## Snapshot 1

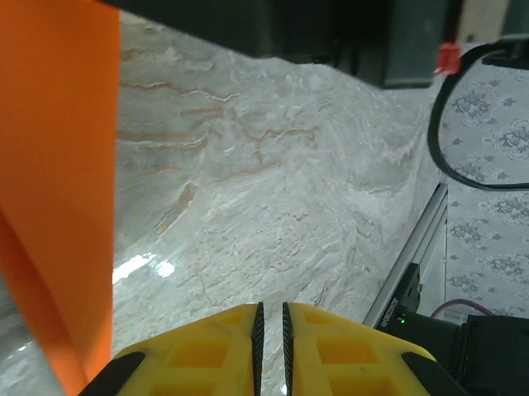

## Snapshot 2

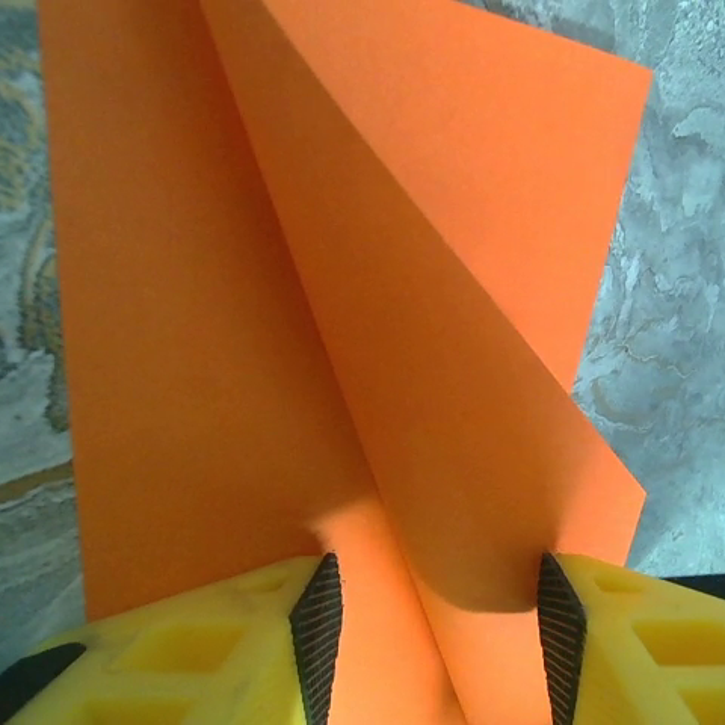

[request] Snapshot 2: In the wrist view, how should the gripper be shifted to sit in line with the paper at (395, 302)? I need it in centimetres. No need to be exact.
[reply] 1cm left; 5cm up.
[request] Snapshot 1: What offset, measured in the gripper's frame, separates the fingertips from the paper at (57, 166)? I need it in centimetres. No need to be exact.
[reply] 6cm left; 4cm up; 2cm forward.
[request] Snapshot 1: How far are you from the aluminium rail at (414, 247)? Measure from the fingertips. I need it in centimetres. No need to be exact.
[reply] About 38cm.
